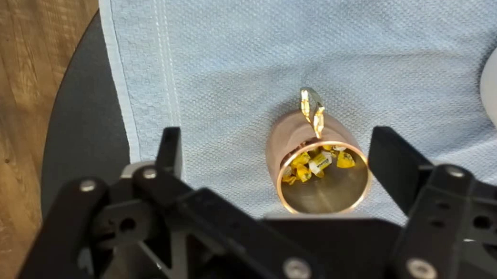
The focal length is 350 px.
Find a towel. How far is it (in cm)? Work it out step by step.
Location: (368, 18)
Opposite edges: (113, 76), (479, 76)
Size in pixels = 479 - 113 = 366 px
True size: about 39.9 cm
Depth = focal length * true size / size in pixels = 350 * 39.9 / 366 = 38.2 cm
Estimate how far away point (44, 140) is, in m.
1.236
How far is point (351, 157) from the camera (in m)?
0.355
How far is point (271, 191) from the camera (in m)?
0.441
